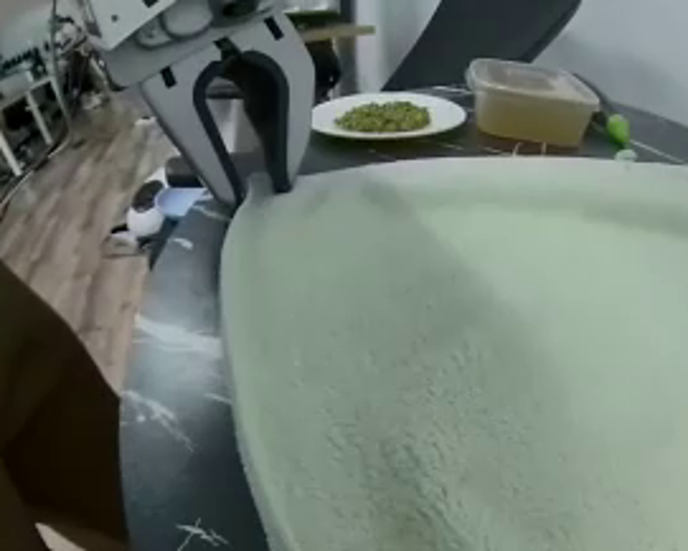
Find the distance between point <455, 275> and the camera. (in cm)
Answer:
17.6 cm
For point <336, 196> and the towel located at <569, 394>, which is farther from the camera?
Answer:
point <336, 196>
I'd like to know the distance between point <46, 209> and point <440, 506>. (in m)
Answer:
2.974 m
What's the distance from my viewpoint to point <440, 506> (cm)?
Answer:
10.4 cm
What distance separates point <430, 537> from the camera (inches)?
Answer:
3.8 in
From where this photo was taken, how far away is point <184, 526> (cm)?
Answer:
10.2 cm
